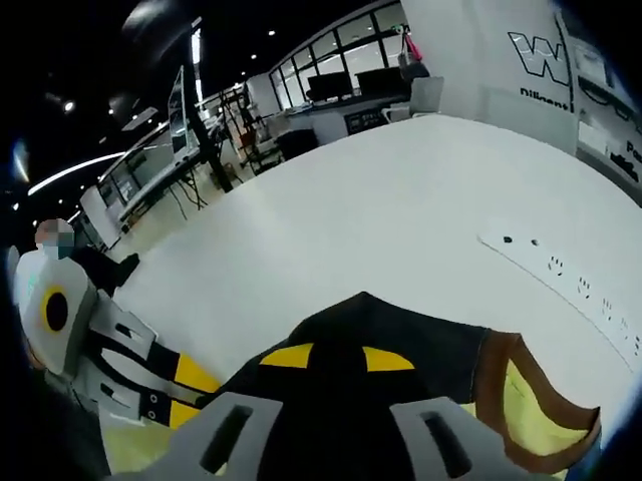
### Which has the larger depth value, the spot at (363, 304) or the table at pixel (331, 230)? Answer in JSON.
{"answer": "table at pixel (331, 230)"}

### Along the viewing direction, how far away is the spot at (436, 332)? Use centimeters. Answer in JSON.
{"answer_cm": 11.7}

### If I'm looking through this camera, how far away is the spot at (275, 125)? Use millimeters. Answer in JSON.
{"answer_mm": 3943}

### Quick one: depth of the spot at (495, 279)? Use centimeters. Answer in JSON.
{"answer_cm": 13.3}

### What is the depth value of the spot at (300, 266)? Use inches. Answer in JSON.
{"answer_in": 7.9}

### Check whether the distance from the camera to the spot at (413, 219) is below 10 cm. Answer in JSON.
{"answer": false}

